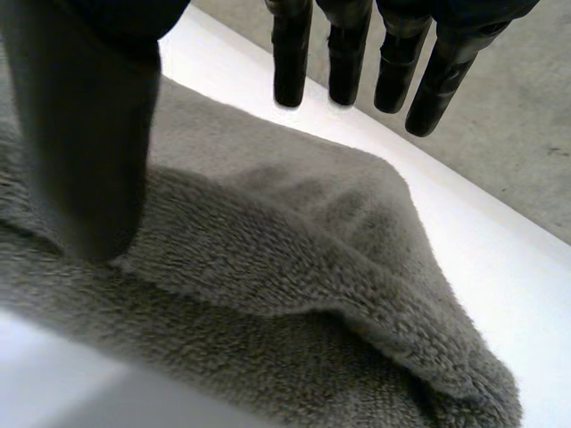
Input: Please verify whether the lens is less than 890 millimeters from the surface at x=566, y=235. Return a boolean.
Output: True
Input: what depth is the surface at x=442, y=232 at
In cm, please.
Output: Roughly 39.2 centimeters.
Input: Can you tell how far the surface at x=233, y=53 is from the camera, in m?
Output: It's about 0.595 meters away.
